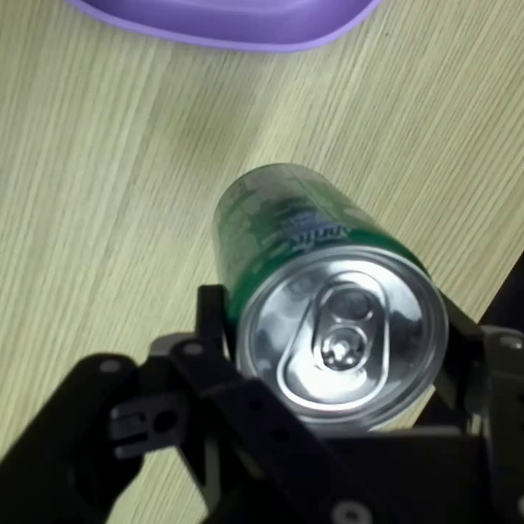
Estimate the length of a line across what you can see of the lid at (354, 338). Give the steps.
Actual span: about 5.1 cm
Endpoints: (273, 275), (422, 392)
Apparent span = sqrt((422 - 273)^2 + (392 - 275)^2) = 189 px
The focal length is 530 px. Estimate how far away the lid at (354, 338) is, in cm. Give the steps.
Distance from the camera = focal length * actual span / apparent span = 530 * 5.1 / 189 = 14.3 cm
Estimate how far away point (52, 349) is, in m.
0.34
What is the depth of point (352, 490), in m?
0.07
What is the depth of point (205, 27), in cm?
25.2
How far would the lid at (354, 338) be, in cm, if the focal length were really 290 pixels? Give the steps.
Distance from the camera = focal length * actual span / apparent span = 290 * 5.1 / 189 = 7.8 cm
